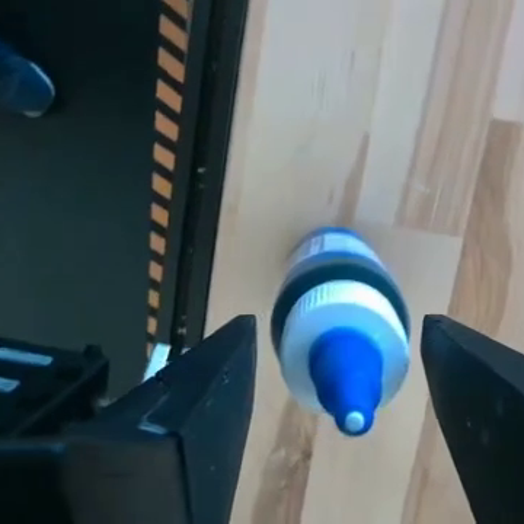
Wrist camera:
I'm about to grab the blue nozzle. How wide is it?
1.2 centimeters
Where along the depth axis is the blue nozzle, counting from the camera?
8.7 centimeters
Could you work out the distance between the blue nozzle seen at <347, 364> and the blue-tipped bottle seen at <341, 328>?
1.0 centimeters
